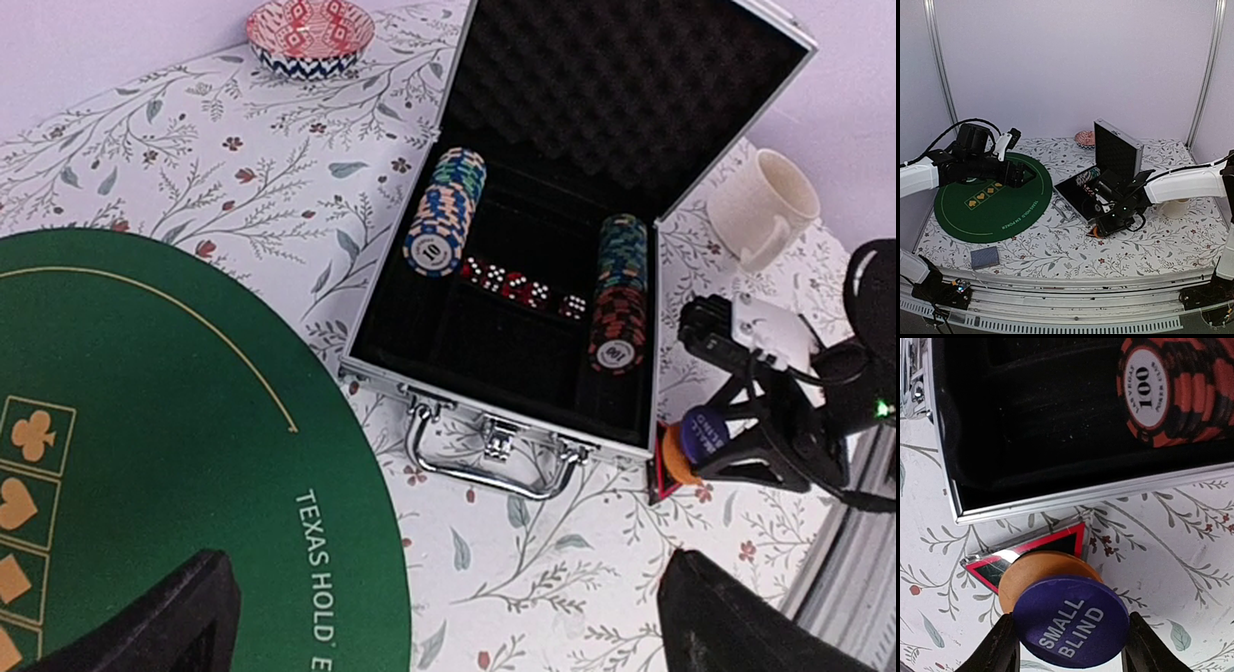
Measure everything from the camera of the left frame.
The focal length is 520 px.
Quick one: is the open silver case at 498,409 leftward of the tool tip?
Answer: no
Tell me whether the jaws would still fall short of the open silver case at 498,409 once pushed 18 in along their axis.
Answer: no
